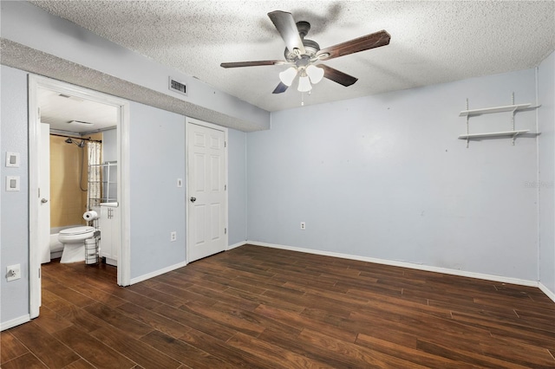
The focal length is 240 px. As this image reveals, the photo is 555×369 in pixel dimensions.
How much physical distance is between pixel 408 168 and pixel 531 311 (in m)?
1.92

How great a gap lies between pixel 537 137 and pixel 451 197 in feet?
3.58

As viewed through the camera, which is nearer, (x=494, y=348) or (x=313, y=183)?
(x=494, y=348)

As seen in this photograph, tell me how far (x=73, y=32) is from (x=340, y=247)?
13.3ft

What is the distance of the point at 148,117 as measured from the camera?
10.2ft

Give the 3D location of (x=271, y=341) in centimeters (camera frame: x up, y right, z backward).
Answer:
(-120, -4, -185)

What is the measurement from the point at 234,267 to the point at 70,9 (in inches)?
125

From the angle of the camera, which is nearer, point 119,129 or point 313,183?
point 119,129

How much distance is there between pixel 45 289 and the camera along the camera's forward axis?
9.02 feet

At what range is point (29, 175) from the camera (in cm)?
215

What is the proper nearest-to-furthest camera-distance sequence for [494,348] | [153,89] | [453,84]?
[494,348]
[153,89]
[453,84]

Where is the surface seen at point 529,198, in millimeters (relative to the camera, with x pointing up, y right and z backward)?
(-169, 2971, -2859)

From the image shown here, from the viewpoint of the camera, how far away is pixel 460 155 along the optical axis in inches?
125

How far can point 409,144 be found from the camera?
3455mm

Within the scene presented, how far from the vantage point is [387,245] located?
3594 millimetres

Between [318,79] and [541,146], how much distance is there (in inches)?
109

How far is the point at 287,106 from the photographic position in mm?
4230

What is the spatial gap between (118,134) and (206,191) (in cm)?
155

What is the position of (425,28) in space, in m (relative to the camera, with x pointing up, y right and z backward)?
(1.34, 1.27, -2.08)

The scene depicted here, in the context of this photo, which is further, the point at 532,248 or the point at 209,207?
the point at 209,207

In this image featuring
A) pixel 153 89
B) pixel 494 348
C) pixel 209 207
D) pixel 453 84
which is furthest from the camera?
pixel 209 207

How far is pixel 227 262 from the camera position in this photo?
12.1 feet

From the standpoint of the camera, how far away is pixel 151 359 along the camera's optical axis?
1671mm
